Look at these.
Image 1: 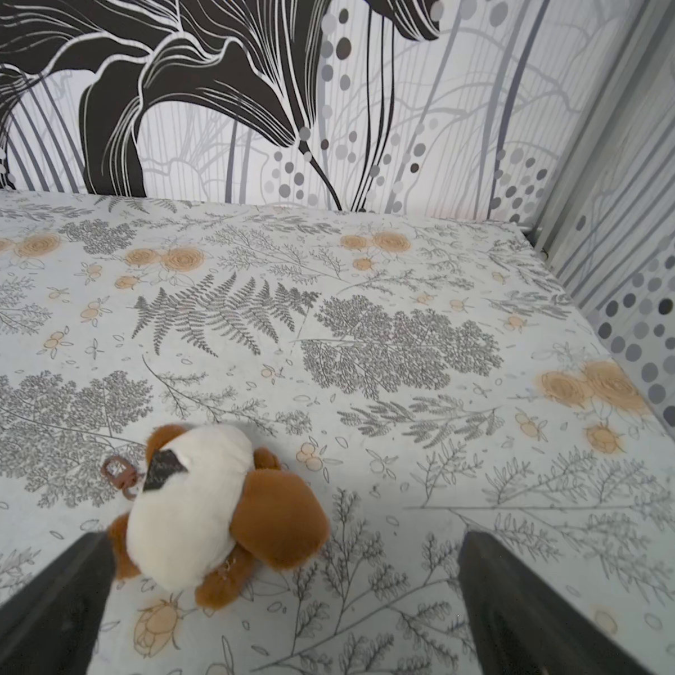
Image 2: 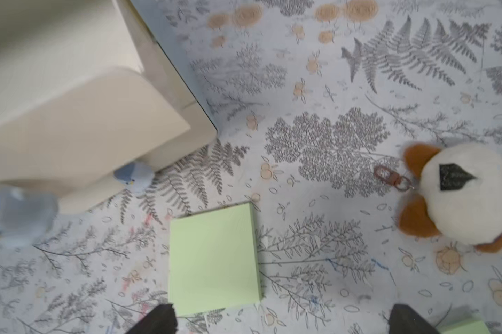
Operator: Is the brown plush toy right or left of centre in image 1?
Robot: Left.
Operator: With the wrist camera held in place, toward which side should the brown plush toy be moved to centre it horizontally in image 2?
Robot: Left.
